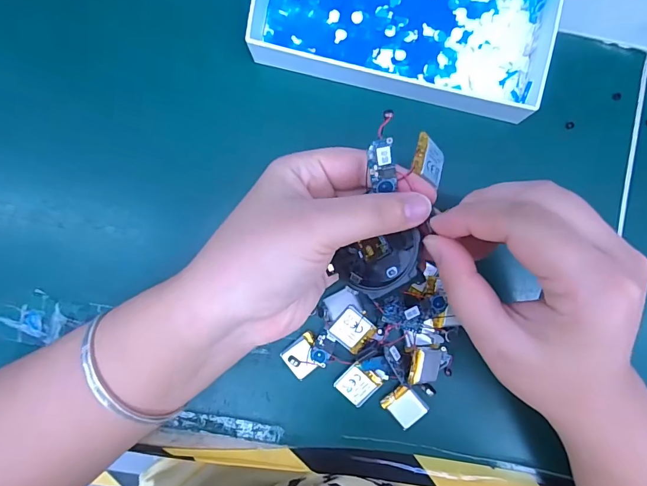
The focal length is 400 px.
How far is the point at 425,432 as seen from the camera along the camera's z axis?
24.6 cm

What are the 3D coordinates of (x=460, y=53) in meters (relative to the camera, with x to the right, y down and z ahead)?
(0.087, -0.119, 0.251)

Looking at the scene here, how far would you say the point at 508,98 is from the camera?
0.250 metres

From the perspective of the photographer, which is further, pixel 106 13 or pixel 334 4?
pixel 106 13

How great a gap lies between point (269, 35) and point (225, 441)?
255mm

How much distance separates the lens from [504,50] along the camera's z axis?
0.822 feet

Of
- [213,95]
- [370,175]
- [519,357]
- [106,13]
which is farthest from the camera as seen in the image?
[213,95]

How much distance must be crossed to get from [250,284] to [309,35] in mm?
173

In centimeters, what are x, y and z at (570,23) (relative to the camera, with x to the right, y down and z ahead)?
(16.4, -14.4, 25.8)

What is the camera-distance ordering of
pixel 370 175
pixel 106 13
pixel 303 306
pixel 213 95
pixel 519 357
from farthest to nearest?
pixel 213 95 > pixel 106 13 > pixel 303 306 > pixel 370 175 > pixel 519 357

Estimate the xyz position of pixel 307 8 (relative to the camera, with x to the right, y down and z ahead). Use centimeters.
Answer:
(-0.9, -14.7, 26.0)

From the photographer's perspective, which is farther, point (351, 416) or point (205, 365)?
point (351, 416)

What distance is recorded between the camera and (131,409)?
0.187 metres

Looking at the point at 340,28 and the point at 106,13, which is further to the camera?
the point at 106,13

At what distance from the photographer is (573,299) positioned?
0.140 meters

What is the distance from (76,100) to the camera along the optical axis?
1.866ft

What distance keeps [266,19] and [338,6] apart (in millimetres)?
46

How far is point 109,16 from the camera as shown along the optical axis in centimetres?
57.0

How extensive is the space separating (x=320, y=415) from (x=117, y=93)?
56.5cm

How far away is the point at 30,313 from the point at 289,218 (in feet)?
0.616

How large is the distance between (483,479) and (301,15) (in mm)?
314

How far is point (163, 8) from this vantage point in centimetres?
61.5

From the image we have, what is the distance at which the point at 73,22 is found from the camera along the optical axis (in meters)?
0.540
